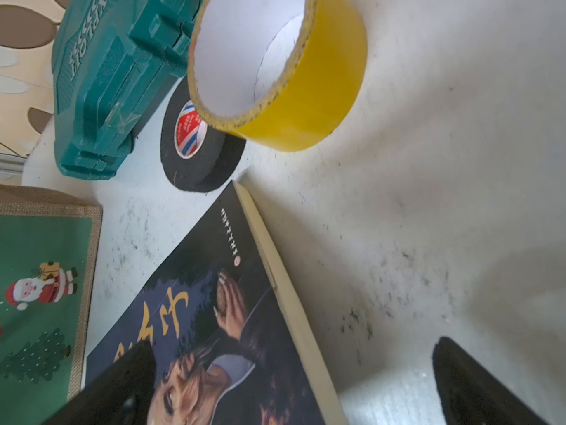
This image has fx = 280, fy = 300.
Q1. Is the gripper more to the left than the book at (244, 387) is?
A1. no

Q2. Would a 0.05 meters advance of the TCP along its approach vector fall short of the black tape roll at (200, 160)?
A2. yes

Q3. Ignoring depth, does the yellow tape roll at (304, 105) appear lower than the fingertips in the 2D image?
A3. No.

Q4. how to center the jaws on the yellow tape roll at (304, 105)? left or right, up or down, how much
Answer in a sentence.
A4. Aligning the claw with the yellow tape roll at (304, 105) in the gripper frame takes 0.007 meters to the right and 0.066 meters up.

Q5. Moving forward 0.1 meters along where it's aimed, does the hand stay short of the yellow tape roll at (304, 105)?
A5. no

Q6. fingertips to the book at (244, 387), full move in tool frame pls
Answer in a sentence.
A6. The fingertips will meet the book at (244, 387) after a gripper-frame move of 0.021 meters to the left, 0.042 meters down and 0.016 meters forward.

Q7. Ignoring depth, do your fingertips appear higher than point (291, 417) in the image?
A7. Yes.

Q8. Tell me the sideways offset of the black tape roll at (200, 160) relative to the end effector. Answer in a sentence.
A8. Lining my fingers up with the black tape roll at (200, 160) takes a sideways move of 0.065 meters to the left.

